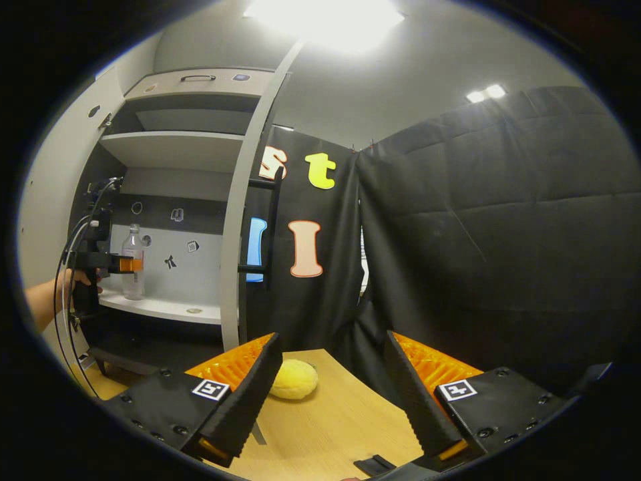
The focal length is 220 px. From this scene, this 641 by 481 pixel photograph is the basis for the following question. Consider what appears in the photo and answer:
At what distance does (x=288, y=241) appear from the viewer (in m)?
1.033

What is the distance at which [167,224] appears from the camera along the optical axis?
1.962ft

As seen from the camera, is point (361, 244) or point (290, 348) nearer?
point (290, 348)

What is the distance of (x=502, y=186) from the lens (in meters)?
0.551

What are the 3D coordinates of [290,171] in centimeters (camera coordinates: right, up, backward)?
(-16.4, 42.5, -109.7)

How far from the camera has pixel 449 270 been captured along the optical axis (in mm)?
704

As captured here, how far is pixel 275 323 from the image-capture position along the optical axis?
0.958 m

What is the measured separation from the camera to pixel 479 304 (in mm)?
578

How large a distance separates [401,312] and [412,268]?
0.753 feet

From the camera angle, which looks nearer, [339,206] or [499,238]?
[499,238]

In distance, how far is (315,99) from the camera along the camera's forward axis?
4.219 ft

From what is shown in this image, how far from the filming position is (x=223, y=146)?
484mm

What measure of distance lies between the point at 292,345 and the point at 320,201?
88.4 cm

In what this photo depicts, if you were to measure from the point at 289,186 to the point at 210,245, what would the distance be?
0.577m

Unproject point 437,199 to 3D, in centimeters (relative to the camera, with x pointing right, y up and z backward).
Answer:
(49.5, 20.3, -80.1)

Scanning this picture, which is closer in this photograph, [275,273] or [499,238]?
[499,238]

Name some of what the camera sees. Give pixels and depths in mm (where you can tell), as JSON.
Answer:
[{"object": "small flat disc", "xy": [194, 310], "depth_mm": 422}, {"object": "wooden table", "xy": [333, 421]}]

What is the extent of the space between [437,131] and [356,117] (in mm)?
815
